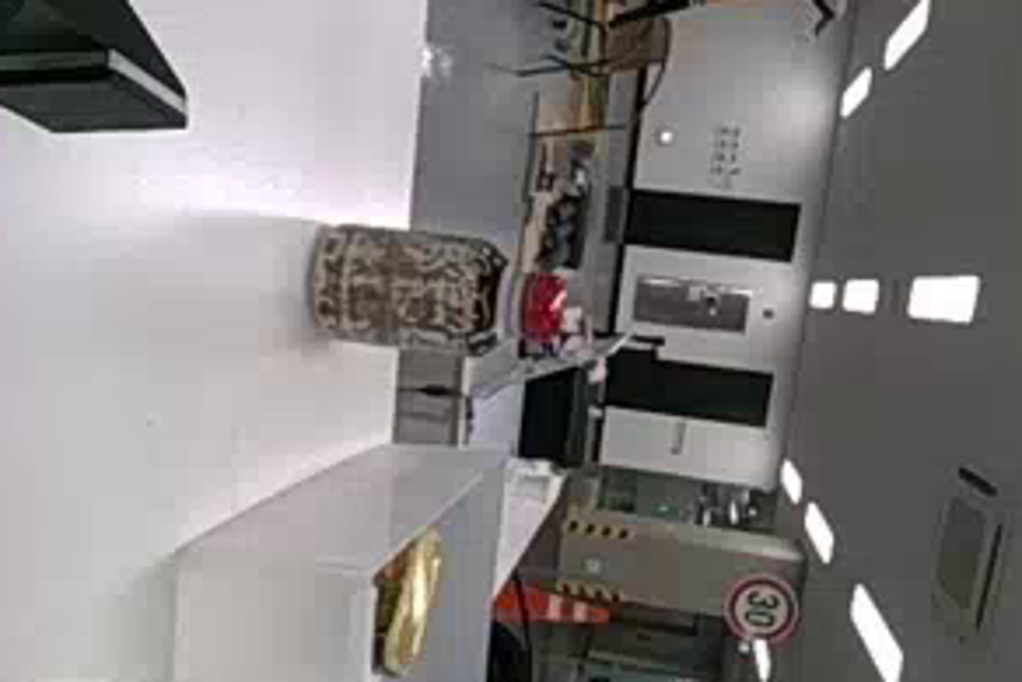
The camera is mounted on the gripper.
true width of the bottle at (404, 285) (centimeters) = 6.0
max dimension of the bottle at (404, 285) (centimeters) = 10.4
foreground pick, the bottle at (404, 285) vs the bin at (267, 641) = bin
